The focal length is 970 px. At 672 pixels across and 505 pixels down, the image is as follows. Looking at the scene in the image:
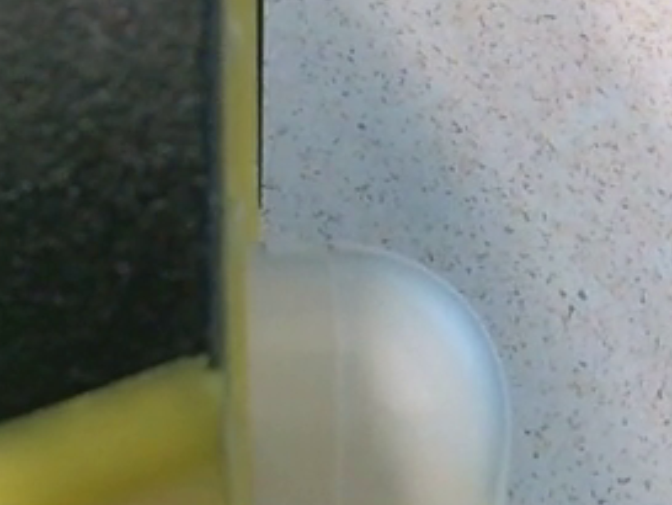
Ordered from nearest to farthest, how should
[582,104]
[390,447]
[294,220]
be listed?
[390,447] → [294,220] → [582,104]

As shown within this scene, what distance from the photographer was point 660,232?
42.9cm

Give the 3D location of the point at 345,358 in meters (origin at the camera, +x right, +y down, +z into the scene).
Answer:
(0.001, 0.007, 0.067)

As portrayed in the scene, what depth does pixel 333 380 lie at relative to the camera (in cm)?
6.6

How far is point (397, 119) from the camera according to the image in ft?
1.304

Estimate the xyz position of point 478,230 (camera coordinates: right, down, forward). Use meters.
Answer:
(0.055, -0.009, 0.390)

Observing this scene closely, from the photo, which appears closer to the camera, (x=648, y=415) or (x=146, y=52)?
(x=146, y=52)

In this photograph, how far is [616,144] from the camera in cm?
44.1

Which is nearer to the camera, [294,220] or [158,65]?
[158,65]

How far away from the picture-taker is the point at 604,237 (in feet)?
1.360

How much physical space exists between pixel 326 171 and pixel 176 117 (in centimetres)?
33.7

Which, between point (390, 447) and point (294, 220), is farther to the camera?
point (294, 220)

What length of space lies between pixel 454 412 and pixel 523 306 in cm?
32.2

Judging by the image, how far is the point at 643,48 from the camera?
0.475m

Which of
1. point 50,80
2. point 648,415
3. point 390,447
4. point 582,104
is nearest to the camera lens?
point 50,80

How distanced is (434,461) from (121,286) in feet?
0.121

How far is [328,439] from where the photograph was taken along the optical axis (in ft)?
0.218

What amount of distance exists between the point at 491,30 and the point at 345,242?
0.138m

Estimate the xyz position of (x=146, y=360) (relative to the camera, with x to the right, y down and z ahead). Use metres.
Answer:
(-0.008, 0.004, 0.039)

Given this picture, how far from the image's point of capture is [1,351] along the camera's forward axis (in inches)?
1.47

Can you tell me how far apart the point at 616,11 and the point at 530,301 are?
0.174m

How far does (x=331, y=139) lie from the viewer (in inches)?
14.95

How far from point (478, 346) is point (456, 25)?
37.8 centimetres
